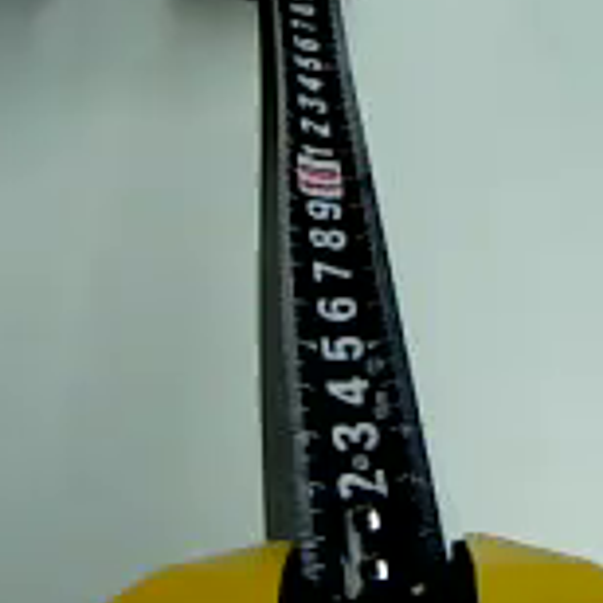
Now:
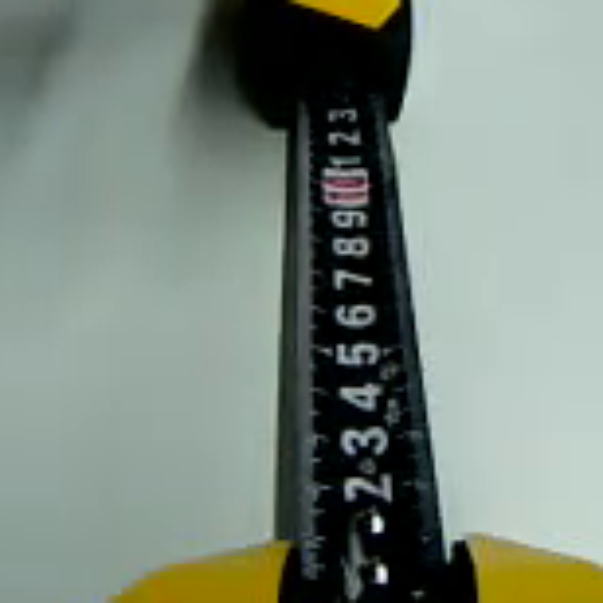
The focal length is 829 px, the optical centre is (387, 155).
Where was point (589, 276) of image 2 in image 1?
[511, 93]
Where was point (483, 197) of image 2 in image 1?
[424, 42]
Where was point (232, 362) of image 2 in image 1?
[226, 159]
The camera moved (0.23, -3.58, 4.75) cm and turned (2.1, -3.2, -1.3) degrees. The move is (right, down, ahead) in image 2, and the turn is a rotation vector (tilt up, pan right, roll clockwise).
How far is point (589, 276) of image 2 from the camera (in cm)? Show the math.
Same point in image 1: (511, 93)
Lens distortion: small
Without the rotation = (511, 93) rotated by (-2.1, 3.2, 1.3) degrees = (560, 126)
Shift in y = 126 − 276 = -150 px
Pixels from centre = 126 − 155 = -29 px
Depth = (focal length × move down − pixels from centre × move ahead) / shift = (829 × (-3.58) − (-29) × 4.75) / (-150) = (-2967.82 − (-137.75)) / (-150) = -2830.07 / (-150) = 18.9 cm
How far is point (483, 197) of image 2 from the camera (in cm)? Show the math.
Same point in image 1: (424, 42)
Lens distortion: small
Without the rotation = (424, 42) rotated by (-2.1, 3.2, 1.3) degrees = (473, 74)
Shift in y = 74 − 197 = -123 px
Pixels from centre = 74 − 155 = -81 px
Depth = (focal length × move down − pixels from centre × move ahead) / shift = (829 × (-3.58) − (-81) × 4.75) / (-123) = (-2967.82 − (-384.75)) / (-123) = -2583.07 / (-123) = 21.0 cm
